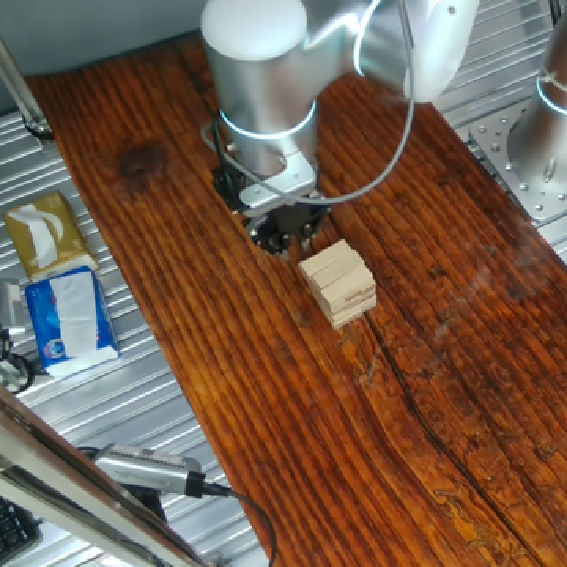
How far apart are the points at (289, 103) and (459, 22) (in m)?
0.18
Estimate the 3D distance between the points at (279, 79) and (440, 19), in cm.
16.1
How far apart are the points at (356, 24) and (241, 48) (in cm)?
12.5
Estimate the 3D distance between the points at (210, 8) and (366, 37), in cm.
15.7
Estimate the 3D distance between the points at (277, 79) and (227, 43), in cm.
6.1
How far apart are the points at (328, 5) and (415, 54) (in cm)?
9.2
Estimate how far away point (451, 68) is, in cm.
73.0
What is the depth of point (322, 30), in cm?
67.7
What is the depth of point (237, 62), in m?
0.65
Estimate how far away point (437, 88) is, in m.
0.73
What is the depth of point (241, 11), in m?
0.62
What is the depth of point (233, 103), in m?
0.71
